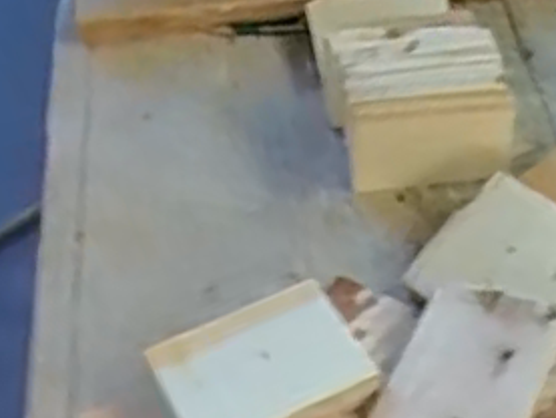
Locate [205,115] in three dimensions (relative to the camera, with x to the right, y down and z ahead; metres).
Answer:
(-0.044, -0.058, 0.699)

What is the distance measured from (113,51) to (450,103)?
23.3cm

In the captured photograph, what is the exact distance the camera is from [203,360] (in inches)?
20.88

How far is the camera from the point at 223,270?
24.18 inches

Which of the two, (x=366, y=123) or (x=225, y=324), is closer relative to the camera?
(x=225, y=324)

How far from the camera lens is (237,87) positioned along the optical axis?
72.4 cm

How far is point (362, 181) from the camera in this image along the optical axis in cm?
63.9

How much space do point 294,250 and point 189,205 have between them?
7.0 centimetres

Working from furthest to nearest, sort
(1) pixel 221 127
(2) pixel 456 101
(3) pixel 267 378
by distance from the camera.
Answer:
(1) pixel 221 127, (2) pixel 456 101, (3) pixel 267 378

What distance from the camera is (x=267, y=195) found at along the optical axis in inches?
25.41

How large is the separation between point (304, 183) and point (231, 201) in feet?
0.140

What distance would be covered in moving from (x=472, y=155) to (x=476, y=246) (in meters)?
0.080

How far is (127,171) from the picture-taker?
0.667 meters

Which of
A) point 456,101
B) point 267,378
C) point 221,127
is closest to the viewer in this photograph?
point 267,378

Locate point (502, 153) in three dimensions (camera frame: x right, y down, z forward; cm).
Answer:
(12.9, -3.2, 63.6)

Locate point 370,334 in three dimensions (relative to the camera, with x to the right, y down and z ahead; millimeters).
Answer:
(47, 63, 565)

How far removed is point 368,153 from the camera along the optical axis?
62.8cm

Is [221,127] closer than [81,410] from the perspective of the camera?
No

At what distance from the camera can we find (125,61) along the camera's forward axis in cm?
72.8

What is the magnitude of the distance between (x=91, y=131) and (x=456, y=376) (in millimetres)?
291

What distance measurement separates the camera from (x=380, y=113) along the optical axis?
24.59 inches

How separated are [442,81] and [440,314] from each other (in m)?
0.148

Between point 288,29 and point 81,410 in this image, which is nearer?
point 81,410
